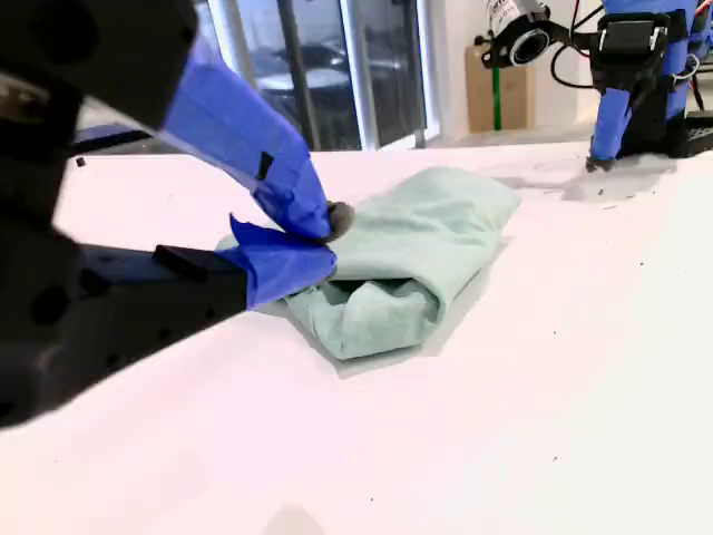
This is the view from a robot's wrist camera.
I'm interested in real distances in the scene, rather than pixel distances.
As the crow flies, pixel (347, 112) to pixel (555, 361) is 2527 mm.
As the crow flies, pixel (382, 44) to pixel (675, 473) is 2702 mm.
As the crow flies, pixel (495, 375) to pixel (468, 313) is 50 mm.
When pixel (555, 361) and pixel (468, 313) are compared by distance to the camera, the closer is pixel (555, 361).
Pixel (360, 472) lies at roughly 143 mm from the camera.
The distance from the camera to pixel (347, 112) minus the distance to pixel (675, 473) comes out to 2404 mm.
